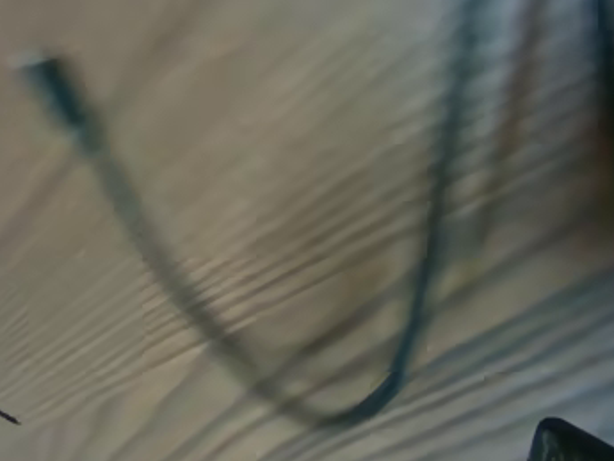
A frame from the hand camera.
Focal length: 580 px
Question: If I'm looking through this camera, how far away is the spot at pixel (168, 428), in centimetres?
Answer: 22.7 cm

Question: What depth does the camera see the spot at pixel (449, 189) at, in centimetres?
Answer: 14.5 cm

Question: Compute the norm of the vector from the spot at pixel (449, 189) to the spot at pixel (609, 333). (in centimetres)
Answer: 4.7 cm

Question: Going by depth from the camera, is the spot at pixel (223, 2) the nearer one relative to the spot at pixel (609, 333)? Reply YES or NO.
Answer: NO

Question: What depth would a depth sensor at the camera report for the spot at pixel (200, 155), in centimetres?
Answer: 18.4 cm

